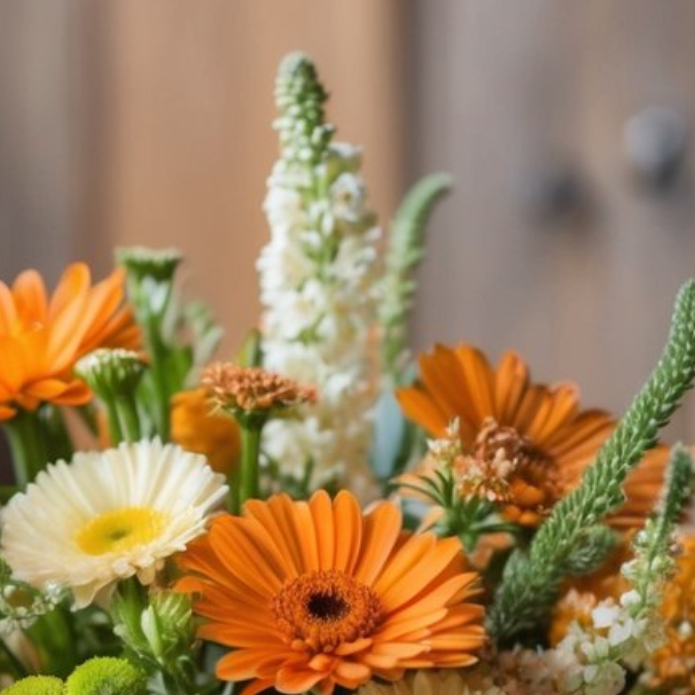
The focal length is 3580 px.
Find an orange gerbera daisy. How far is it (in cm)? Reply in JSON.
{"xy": [332, 596], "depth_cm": 107.9}
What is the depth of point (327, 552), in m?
1.087
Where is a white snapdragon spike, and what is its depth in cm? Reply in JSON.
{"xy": [320, 290], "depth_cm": 119.5}
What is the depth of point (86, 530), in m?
1.112
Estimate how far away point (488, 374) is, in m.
1.172
